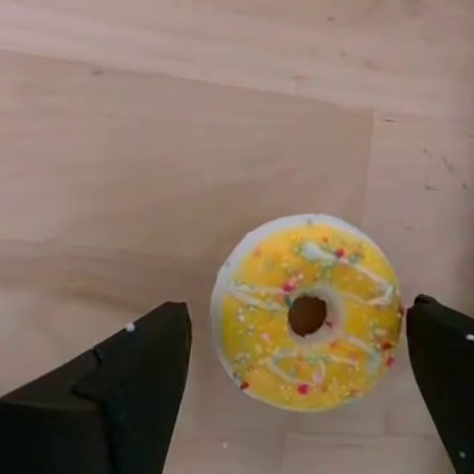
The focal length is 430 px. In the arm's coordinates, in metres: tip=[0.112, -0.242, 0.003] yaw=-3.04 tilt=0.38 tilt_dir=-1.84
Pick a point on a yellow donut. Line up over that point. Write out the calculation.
Yellow donut: at (306, 271)
Where the gripper would land: (298, 311)
Error right in the picture ~ -0.001 m
Error up in the picture ~ 0.011 m
Picture right, in the arm's axes = (cos(yaw), sin(yaw)) = (cos(-3.04), sin(-3.04)) = (-0.995, -0.101)
Picture up, in the arm's axes = (-sin(yaw), cos(yaw)) = (0.101, -0.995)
Move = error right * picture right + error up * picture up = -0.001 * (-0.995, -0.101) + 0.011 * (0.101, -0.995) = (0.002, -0.011) m
Target = tip + move = (0.112, -0.242) + (0.002, -0.011) = (0.114, -0.253) m
Distance to move = sqrt(0.002**2 + (-0.011)**2) = 0.011 m
Lined up before moving (within 0.02 m)? 0.011 < 0.02, so yes
